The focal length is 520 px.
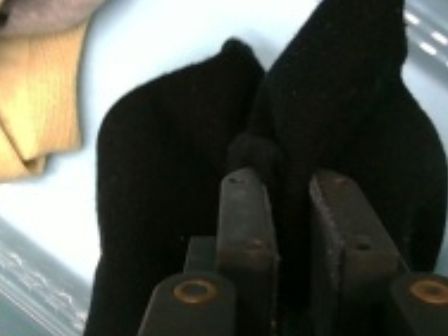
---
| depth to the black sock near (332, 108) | 115mm |
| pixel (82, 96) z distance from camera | 204mm |
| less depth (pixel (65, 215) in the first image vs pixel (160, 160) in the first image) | pixel (160, 160) in the first image |
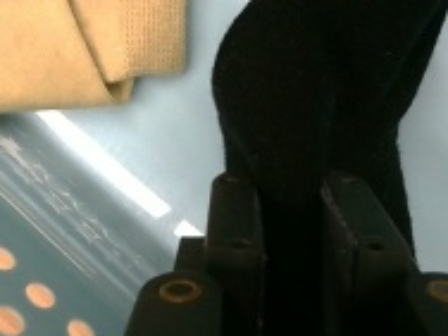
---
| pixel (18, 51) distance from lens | 136mm |
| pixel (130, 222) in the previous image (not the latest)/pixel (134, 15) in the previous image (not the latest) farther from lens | pixel (134, 15) in the previous image (not the latest) |
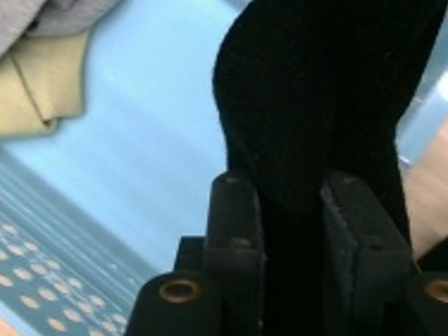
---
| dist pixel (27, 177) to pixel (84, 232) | 45mm |
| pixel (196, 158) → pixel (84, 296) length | 93mm |
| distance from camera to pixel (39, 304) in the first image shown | 205mm |
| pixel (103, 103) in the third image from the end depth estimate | 203mm |
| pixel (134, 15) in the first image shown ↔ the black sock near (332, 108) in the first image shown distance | 113mm |
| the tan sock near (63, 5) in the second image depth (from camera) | 133mm |
